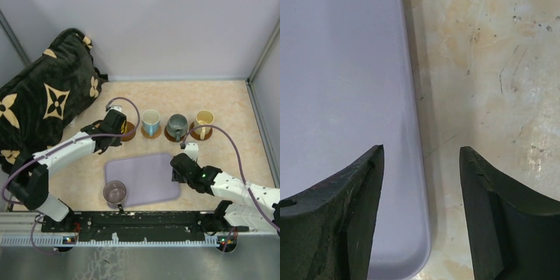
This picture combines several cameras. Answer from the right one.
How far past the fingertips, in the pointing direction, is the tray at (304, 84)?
Still 5.7 cm.
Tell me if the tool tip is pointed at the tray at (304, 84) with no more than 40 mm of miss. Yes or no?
no
